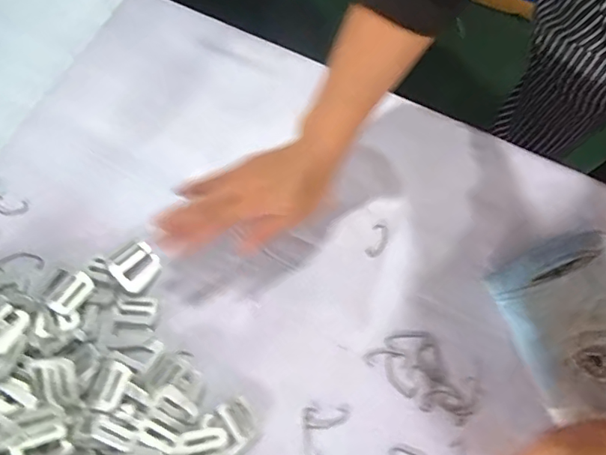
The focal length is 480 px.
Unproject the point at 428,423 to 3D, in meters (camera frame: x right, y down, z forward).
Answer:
(0.103, 0.162, 0.390)

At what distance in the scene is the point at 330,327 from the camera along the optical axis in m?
0.42

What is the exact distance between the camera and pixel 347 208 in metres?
0.46

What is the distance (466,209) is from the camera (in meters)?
0.45

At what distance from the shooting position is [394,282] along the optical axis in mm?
430

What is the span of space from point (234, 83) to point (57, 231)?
222 mm

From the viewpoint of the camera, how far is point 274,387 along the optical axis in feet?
1.35

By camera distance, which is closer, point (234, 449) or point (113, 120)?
point (234, 449)

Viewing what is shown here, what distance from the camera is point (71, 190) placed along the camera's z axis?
0.48 m

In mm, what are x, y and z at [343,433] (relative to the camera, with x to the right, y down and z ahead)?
(34, 169, 394)

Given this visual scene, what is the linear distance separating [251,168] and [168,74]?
7.16 inches

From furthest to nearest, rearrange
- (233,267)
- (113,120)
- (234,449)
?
1. (113,120)
2. (233,267)
3. (234,449)

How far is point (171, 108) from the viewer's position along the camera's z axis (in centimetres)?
51.1

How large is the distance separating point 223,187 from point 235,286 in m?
0.09

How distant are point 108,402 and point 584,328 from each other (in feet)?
1.27

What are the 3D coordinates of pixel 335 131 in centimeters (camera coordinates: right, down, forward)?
(2.7, -7.8, 39.3)

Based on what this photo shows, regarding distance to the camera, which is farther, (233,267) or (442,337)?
(233,267)

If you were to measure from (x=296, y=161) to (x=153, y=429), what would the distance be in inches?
9.56

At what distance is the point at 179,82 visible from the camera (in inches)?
20.48

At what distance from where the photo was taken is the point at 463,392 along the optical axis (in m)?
0.39

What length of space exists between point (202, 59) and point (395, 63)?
9.43 inches

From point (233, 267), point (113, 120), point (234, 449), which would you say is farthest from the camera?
point (113, 120)

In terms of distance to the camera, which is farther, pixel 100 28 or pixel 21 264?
pixel 100 28
